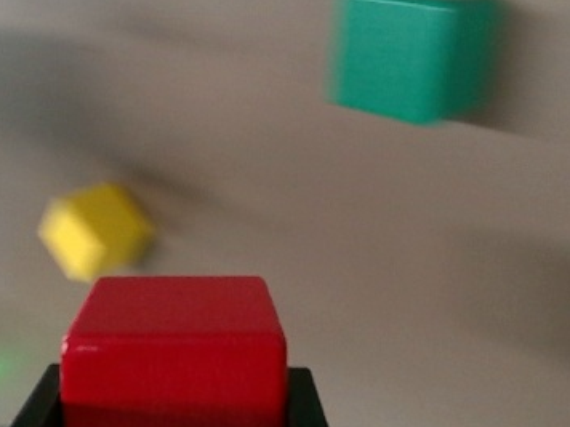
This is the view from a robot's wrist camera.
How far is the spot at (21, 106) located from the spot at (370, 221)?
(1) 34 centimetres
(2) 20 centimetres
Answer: (1) 34 centimetres
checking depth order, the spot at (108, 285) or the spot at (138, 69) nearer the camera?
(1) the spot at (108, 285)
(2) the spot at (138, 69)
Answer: (1) the spot at (108, 285)
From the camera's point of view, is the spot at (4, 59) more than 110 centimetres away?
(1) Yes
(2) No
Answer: (2) No
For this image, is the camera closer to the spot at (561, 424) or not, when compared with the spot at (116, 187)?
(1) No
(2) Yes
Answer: (2) Yes
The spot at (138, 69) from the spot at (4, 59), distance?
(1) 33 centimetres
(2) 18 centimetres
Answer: (2) 18 centimetres
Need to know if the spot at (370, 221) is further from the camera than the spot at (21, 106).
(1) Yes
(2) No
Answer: (2) No
